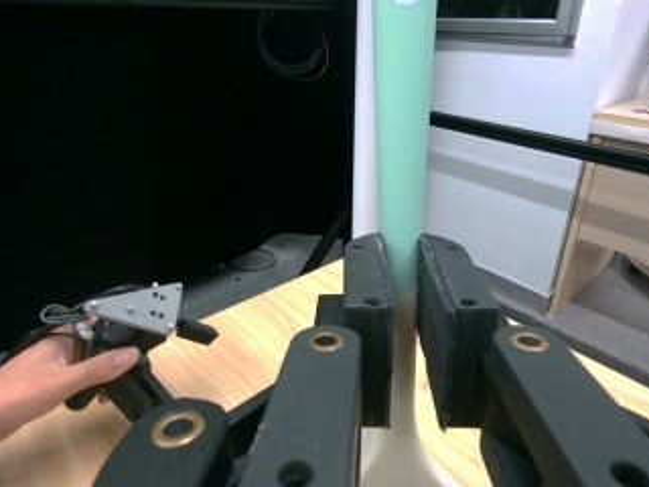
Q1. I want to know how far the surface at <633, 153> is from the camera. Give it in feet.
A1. Estimated at 3.1 ft.

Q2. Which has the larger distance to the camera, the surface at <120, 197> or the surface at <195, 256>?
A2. The surface at <195, 256> is the more distant one.

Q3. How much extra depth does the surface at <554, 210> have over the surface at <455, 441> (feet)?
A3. Around 3.2 ft deeper.

